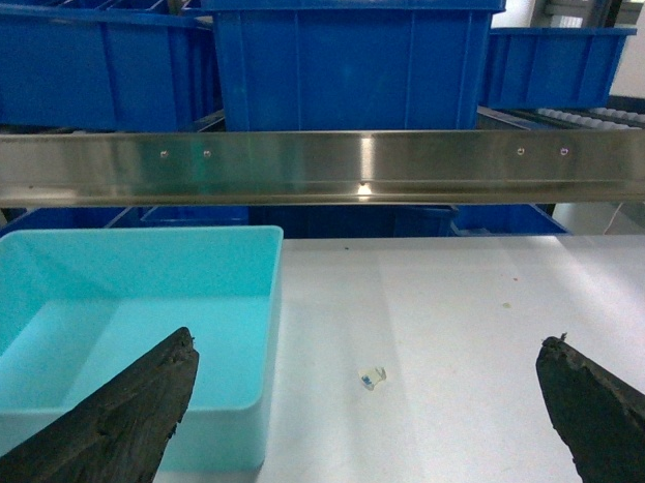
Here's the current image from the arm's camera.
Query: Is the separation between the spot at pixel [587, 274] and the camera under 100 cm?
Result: yes
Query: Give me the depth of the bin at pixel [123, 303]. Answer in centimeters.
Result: 51.2
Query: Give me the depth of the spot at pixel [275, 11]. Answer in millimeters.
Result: 475
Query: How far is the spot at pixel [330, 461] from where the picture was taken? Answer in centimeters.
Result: 34.4
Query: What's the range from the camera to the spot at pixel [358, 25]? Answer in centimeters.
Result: 48.2
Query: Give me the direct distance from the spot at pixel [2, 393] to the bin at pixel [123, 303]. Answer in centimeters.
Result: 14.4
